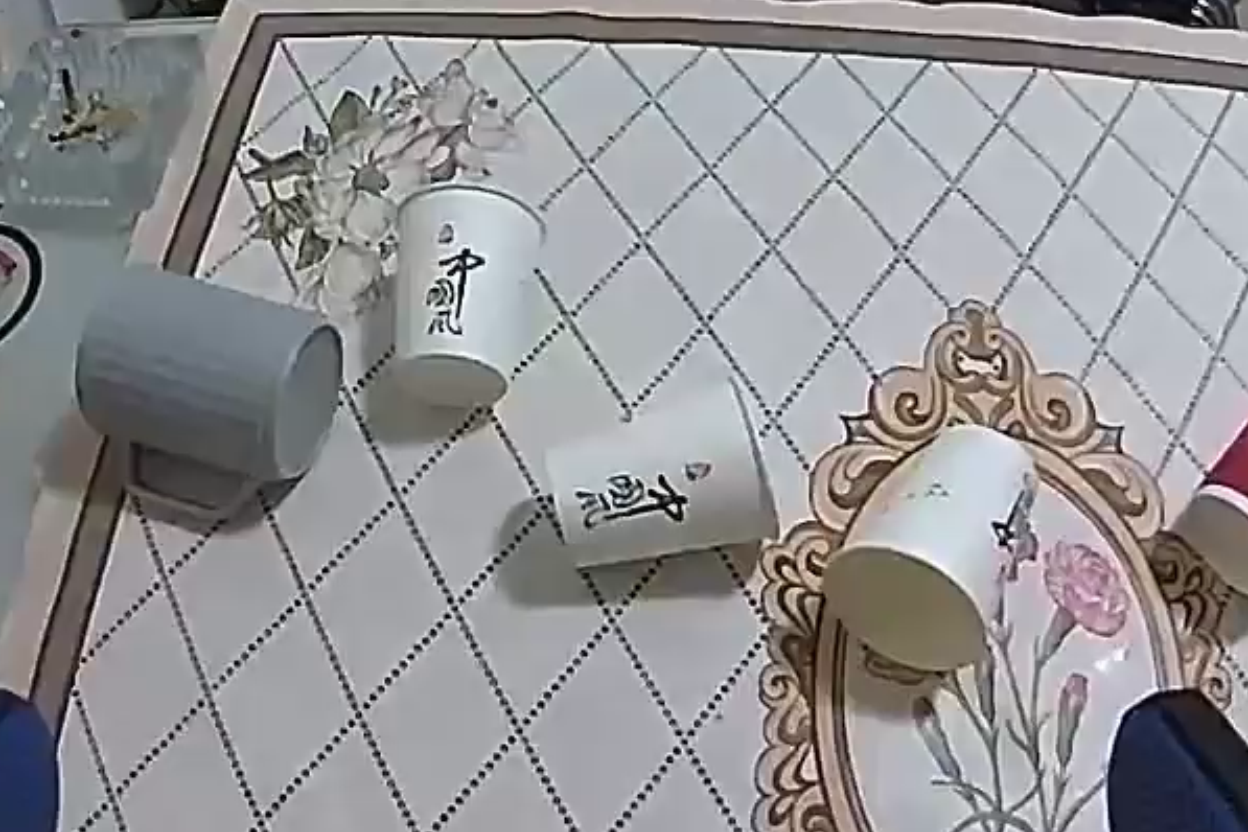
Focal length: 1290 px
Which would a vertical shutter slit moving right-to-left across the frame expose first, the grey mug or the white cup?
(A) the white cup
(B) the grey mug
(A)
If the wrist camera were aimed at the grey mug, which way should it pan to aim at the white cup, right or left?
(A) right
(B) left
(A)
